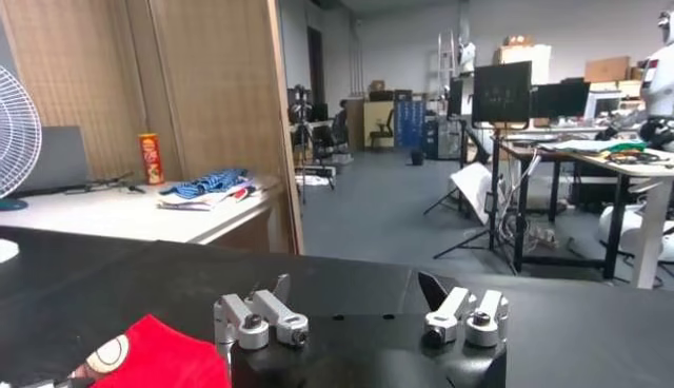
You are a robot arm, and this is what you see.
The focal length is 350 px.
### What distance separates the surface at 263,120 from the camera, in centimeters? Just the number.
149.3

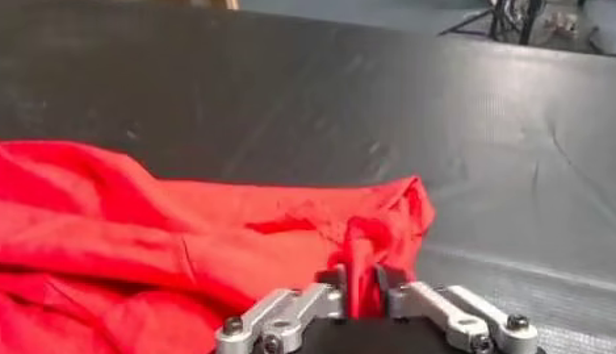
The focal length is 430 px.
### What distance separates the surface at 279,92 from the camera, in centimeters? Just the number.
45.8

